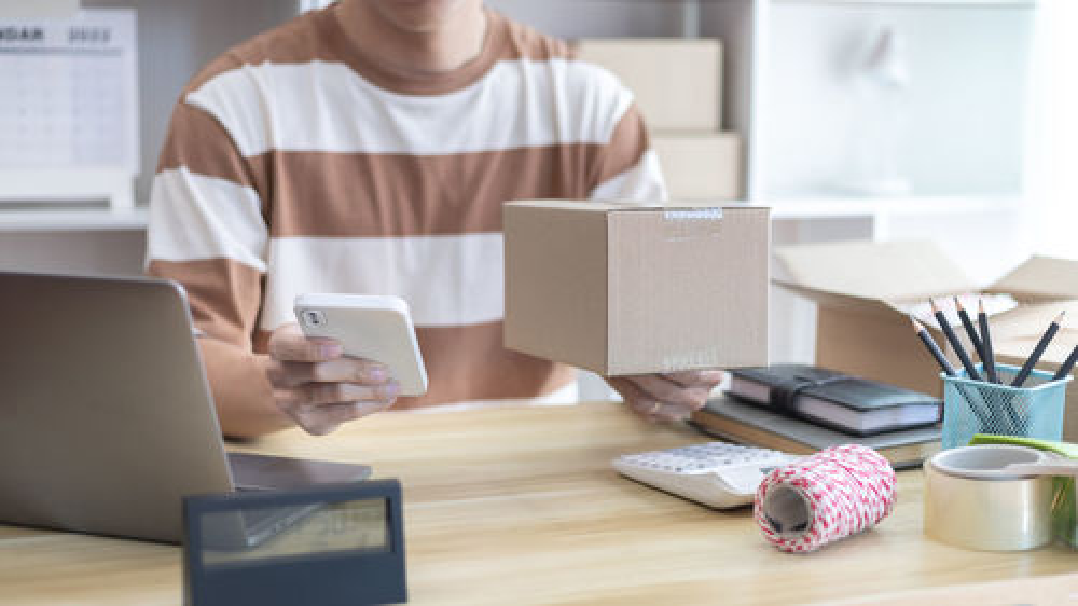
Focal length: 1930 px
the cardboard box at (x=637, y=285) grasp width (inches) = 4.3
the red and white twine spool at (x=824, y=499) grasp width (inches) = 2.0
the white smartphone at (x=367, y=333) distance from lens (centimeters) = 120.8
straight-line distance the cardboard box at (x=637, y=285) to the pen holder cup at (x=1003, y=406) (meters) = 0.242
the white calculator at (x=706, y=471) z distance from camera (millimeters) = 1224
